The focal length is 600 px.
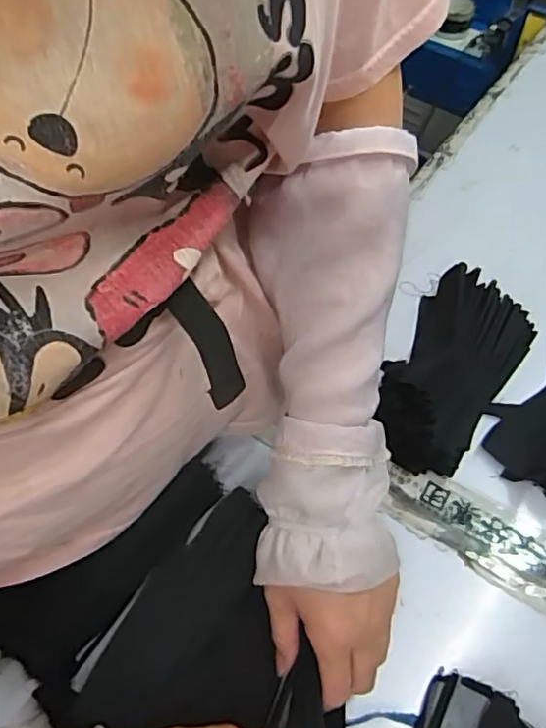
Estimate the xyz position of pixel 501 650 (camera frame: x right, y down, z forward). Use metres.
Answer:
(0.184, 0.228, 0.463)

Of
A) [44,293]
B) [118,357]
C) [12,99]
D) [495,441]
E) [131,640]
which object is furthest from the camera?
[495,441]

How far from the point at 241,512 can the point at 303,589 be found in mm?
93

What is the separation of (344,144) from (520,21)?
1.099 metres

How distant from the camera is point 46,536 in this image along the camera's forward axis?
1.202 ft

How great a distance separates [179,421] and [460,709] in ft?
0.956

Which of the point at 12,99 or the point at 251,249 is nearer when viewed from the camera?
the point at 12,99

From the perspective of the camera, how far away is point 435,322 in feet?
1.998

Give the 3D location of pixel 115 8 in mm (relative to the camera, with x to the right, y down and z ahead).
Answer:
(-51, -119, 204)

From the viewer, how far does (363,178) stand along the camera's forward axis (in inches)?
13.76

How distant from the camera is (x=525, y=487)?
1.736ft

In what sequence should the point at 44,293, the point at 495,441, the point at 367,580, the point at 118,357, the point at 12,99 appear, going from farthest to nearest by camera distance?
the point at 495,441
the point at 367,580
the point at 118,357
the point at 44,293
the point at 12,99

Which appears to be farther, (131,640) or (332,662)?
(131,640)

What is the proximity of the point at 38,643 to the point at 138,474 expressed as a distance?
0.593 ft

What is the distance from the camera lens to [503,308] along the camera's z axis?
57.4 cm

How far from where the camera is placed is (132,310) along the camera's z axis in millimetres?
277

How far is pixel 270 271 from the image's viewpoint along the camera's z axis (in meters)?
0.422

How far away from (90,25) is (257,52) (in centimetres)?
5.8

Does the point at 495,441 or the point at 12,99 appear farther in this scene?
the point at 495,441

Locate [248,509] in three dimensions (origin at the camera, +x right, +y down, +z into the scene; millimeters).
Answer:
(-16, 113, 474)

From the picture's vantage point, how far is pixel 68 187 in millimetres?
220

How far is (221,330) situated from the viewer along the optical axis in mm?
344

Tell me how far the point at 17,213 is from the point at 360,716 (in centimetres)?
42.1
